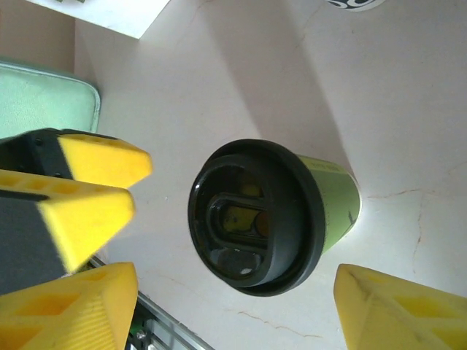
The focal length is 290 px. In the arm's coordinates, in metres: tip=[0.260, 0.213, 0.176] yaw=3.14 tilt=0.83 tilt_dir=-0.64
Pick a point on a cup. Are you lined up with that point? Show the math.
Cup: at (333, 201)
Going straight down, the gripper lands at: (313, 245)
Offset right in the picture ≈ -0.007 m (measured in the arm's xy plane; from this camera angle, the point appears right of the landing spot)
Offset up in the picture ≈ 0.017 m
Picture right, in the arm's axes = (cos(yaw), sin(yaw)) = (cos(3.14), sin(3.14)) = (-1.000, 0.002)
Picture up, in the arm's axes = (-sin(yaw), cos(yaw)) = (-0.002, -1.000)
Move = offset right × picture right + offset up × picture up = -0.007 × (-1.000, 0.002) + 0.017 × (-0.002, -1.000) = (0.007, -0.017) m
New position = tip + move = (0.260, 0.213) + (0.007, -0.017) = (0.267, 0.196) m
Length of the move = √(0.007² + (-0.017)²) = 0.018 m
Lined up (within 0.02 m)? 0.018 < 0.02, so yes
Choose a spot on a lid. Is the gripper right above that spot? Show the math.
Lid: at (255, 216)
Going straight down, the gripper lands at: (313, 245)
Offset right in the picture ≈ -0.027 m
Offset up in the picture ≈ 0.012 m
Picture right, in the arm's axes = (cos(yaw), sin(yaw)) = (cos(3.14), sin(3.14)) = (-1.000, 0.002)
Picture up, in the arm's axes = (-sin(yaw), cos(yaw)) = (-0.002, -1.000)
Move = offset right × picture right + offset up × picture up = -0.027 × (-1.000, 0.002) + 0.012 × (-0.002, -1.000) = (0.027, -0.012) m
New position = tip + move = (0.260, 0.213) + (0.027, -0.012) = (0.287, 0.201) m
Length of the move = √(0.027² + (-0.012)²) = 0.030 m
Lined up (within 0.02 m)? 0.030 ≥ 0.02, so no
